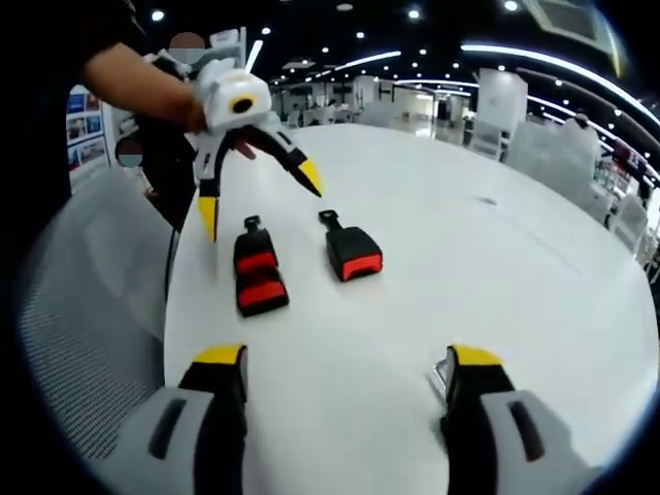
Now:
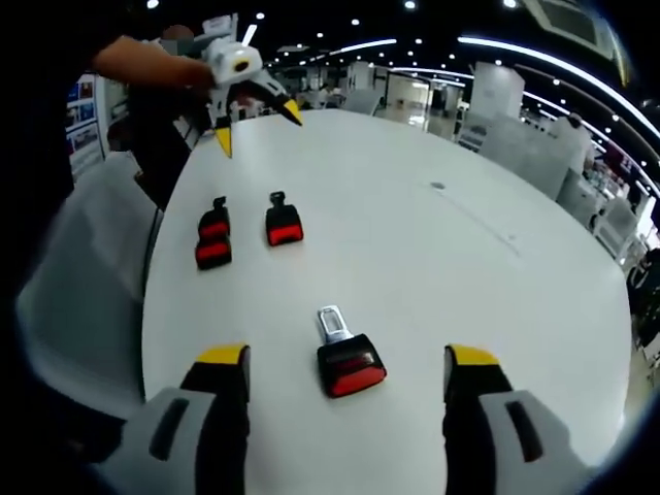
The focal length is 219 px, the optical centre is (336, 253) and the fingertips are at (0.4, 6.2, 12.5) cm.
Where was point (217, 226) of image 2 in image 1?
[262, 254]
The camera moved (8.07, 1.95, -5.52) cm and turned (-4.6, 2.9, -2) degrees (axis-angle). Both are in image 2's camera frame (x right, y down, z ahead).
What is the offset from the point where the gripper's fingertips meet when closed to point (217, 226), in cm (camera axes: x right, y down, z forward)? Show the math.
In image 1: (262, 254)
Lens distortion: too large to triangulate
Estimated depth ≈ 28.2 cm
Right of the camera ≈ -17.4 cm
Down from the camera ≈ -4.0 cm
Offset = (right, down, depth) − fingertips = (-17.4, -4.0, 28.2) − (0.4, 6.2, 12.5) = (-17.8, -10.2, 15.7) cm
If I closed now, would that point be between the fingertips? no
